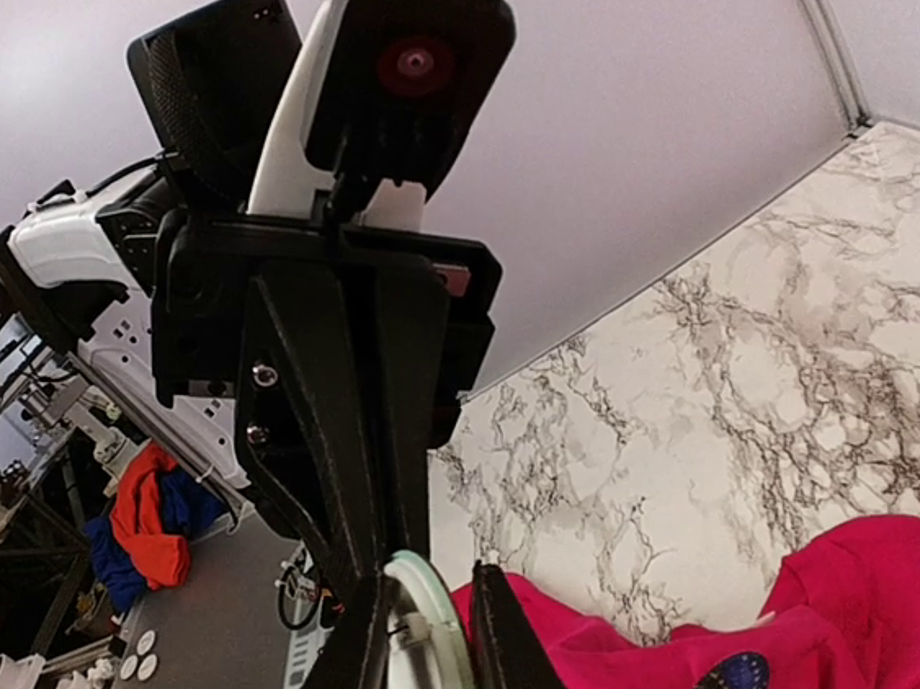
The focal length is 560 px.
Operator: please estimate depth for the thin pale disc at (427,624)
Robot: about 8.1 centimeters
